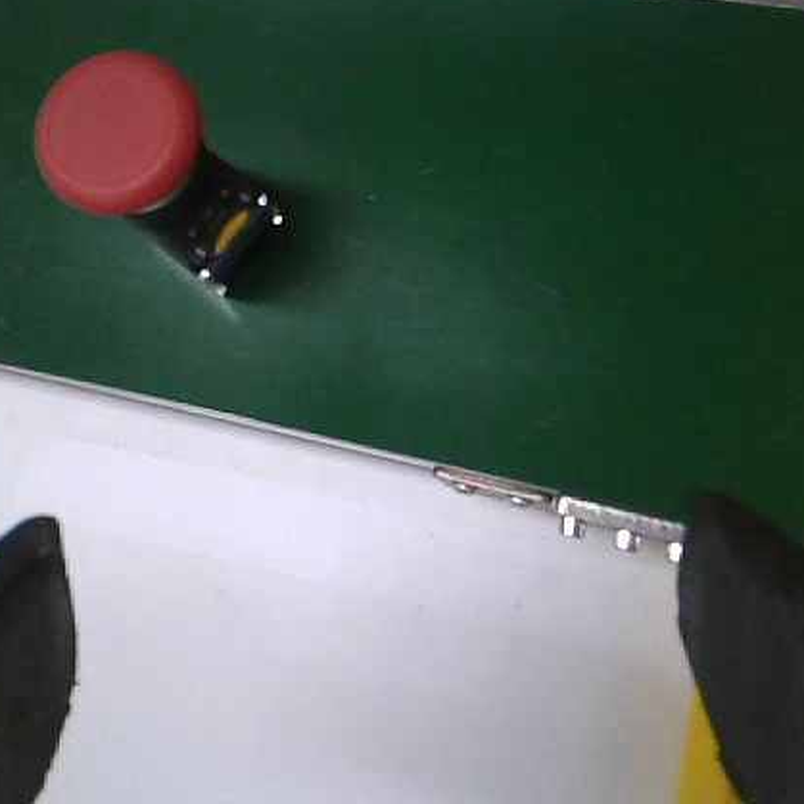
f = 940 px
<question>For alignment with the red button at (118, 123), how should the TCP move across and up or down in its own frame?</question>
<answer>It's 6.1 cm to the left and 3.7 cm up in the gripper's frame.</answer>
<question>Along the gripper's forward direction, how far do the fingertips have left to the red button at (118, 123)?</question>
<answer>12.2 cm more.</answer>
